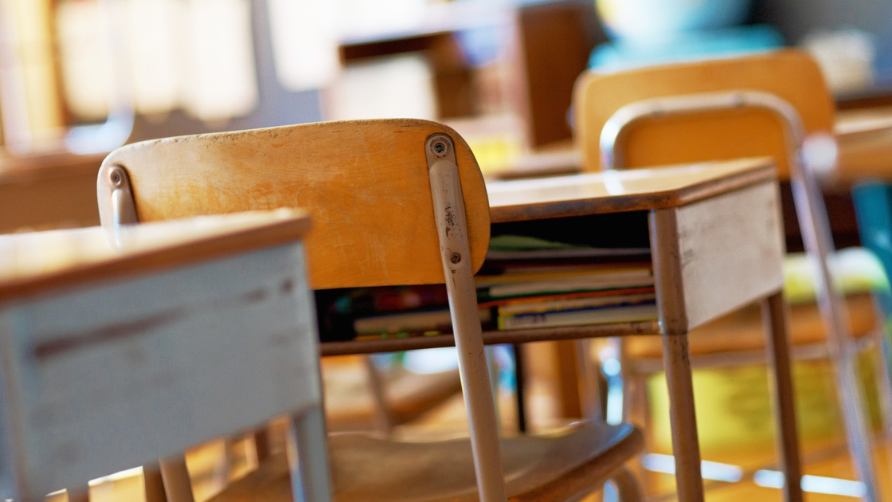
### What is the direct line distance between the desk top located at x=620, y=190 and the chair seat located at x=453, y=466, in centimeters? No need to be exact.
33 centimeters

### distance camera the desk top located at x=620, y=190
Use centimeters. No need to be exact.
148 centimeters

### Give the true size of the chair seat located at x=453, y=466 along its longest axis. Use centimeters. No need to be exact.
45 centimeters

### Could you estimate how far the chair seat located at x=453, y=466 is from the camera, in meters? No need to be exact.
1.54 meters

